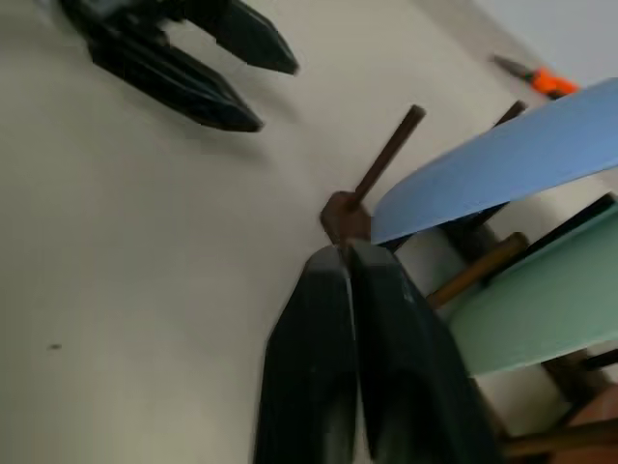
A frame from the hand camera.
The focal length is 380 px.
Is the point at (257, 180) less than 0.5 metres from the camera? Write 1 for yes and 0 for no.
1

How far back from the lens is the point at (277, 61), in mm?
That's 256 millimetres.

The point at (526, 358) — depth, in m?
I'd estimate 0.155 metres.

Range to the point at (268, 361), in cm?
Somewhere near 6.3 centimetres.

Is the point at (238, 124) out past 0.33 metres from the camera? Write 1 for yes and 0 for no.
0

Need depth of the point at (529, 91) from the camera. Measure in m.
Roughly 0.529 metres.

